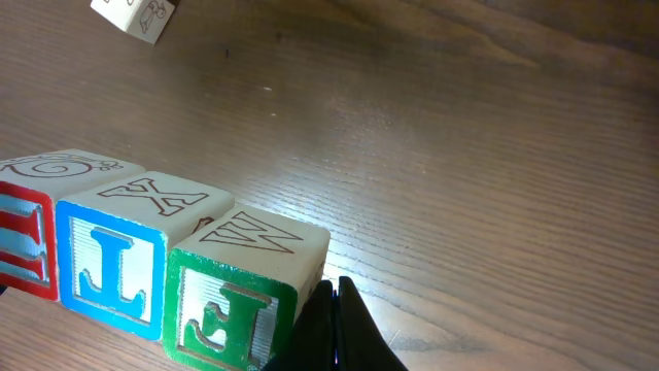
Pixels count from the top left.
depth from camera for the green-faced block at pixel [229, 310]
Report lengths in cm.
Around 8.5 cm.

How far is the spot at pixel [299, 66] from where the picture was taken, in cm?
Its depth is about 22.0 cm.

Can you estimate how far the spot at pixel [609, 208] is from the green-faced block at pixel [229, 310], in cm?
Close to 22.7 cm.

What's the distance between the spot at pixel [340, 133] and the spot at pixel [299, 66], in cm?
Straight line: 5.2 cm.

How far from the camera would you say the spot at pixel [609, 208] is, in cm?
I'd say 20.0 cm.

Give me the difference in range between the spot at pixel [568, 249] and the spot at pixel [92, 303], the first being farther. Report lengths in cm.
by 10.9 cm

Give an estimate of the distance between the spot at pixel [568, 249] and the spot at pixel [385, 199]. Report lengths in cm.
Estimated: 11.7 cm.

